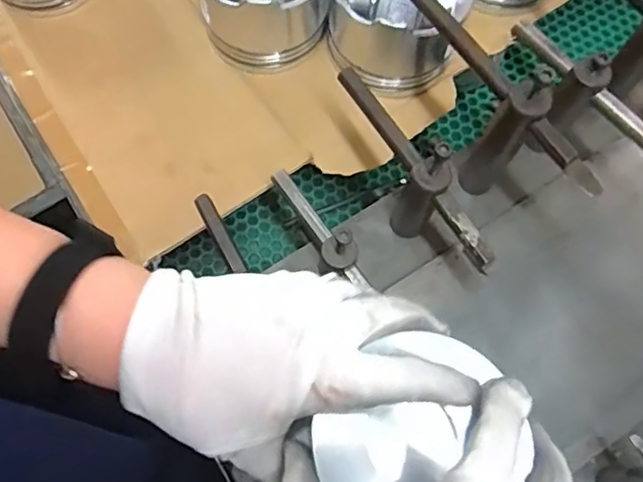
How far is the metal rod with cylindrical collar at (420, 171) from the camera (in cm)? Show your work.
Opposite edges: (342, 69), (486, 272)
Physical size ~ 16.0 cm
Apparent size = sqrt((486 - 342)**2 + (272 - 69)**2) = 249 px
Focal length ~ 600 px
Depth = focal length * physical size / apparent size = 600 * 16.0 / 249 = 38.6 cm
